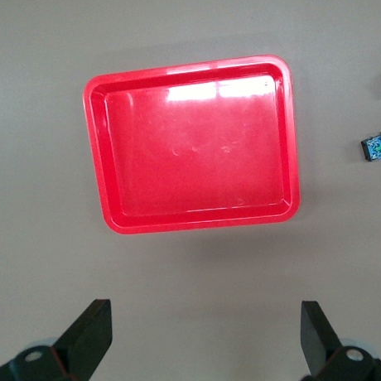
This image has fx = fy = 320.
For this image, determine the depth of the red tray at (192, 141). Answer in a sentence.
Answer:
The depth of the red tray at (192, 141) is 54.3 centimeters.
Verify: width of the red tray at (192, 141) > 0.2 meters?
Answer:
Yes.
